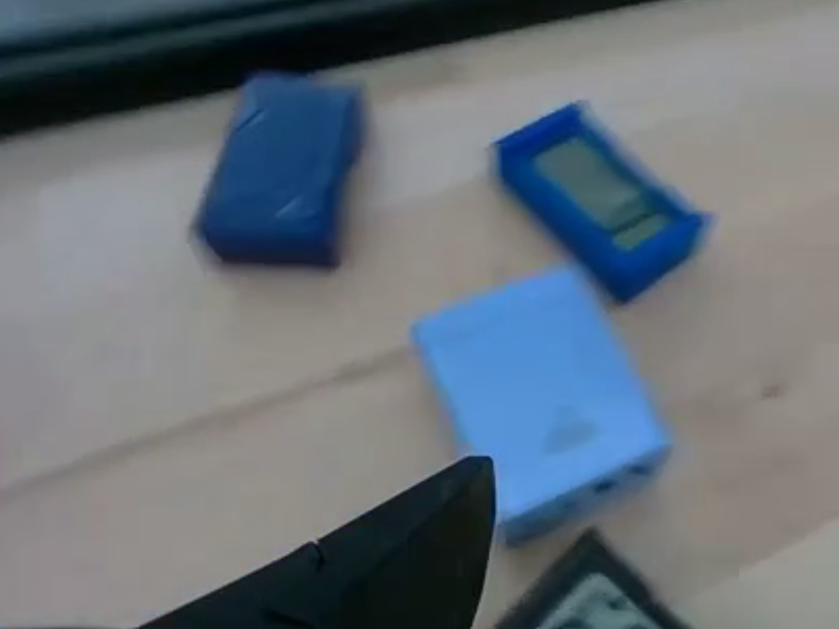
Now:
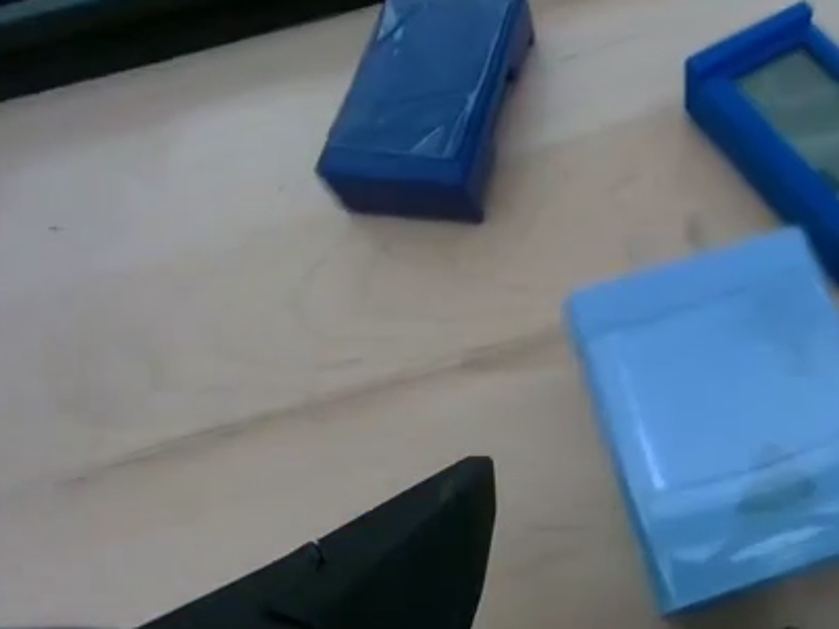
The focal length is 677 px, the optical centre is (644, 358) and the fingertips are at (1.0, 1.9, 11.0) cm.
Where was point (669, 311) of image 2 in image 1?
[489, 323]
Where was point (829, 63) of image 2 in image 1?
[598, 145]
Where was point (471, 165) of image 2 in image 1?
[329, 224]
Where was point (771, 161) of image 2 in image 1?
[562, 215]
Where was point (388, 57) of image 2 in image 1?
[250, 140]
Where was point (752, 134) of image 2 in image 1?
[548, 196]
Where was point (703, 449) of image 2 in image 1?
[520, 413]
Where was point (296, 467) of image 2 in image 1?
[198, 471]
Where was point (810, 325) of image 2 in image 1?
[590, 327]
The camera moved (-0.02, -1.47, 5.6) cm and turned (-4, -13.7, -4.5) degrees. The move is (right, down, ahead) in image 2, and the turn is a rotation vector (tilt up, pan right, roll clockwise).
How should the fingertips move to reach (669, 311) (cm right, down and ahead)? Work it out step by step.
In image 1: (489, 323)
Lens distortion: small
Corrected for the turn = (489, 323) rotated by (4, 13.7, 4.5) degrees = (658, 271)
Shift in y = 271 - 311 = -40 px
Pixels from centre = 271 - 358 = -87 px
Depth = (focal length * move down - pixels from centre * move ahead) / shift = (677 * (-1.47) - (-87) * 5.6) / (-40) = (-995.19 - (-487.2)) / (-40) = -507.99 / (-40) = 12.7 cm
Right of the camera = (x - centre x) * depth / focal length = (669 - 644) * 12.7 / 677 = 0.5 cm
Down from the camera = (y - centre y) * depth / focal length = (311 - 358) * 12.7 / 677 = -0.9 cm
From the fingertips = (right, down, depth) - fingertips = (0.5, -0.9, 12.7) - (1.0, 1.9, 11.0) = (-0.5, -2.8, 1.7) cm
Between the fingers? no
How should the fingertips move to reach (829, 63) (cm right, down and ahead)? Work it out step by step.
In image 1: (598, 145)
Lens distortion: small
Corrected for the turn = (598, 145) rotated by (4, 13.7, 4.5) degrees = (782, 91)
Shift in x = 782 - 829 = -47 px
Pixels from centre = 782 - 644 = 138 px
Depth = (focal length * move right - pixels from centre * move ahead) / shift = (677 * (-0.02) - 138 * 5.6) / (-47) = (-13.54 - 772.8) / (-47) = -786.34 / (-47) = 16.7 cm
Right of the camera = (x - centre x) * depth / focal length = (829 - 644) * 16.7 / 677 = 4.6 cm
Down from the camera = (y - centre y) * depth / focal length = (63 - 358) * 16.7 / 677 = -7.3 cm
From the fingertips = (right, down, depth) - fingertips = (4.6, -7.3, 16.7) - (1.0, 1.9, 11.0) = (3.6, -9.2, 5.7) cm
Between the fingers? no
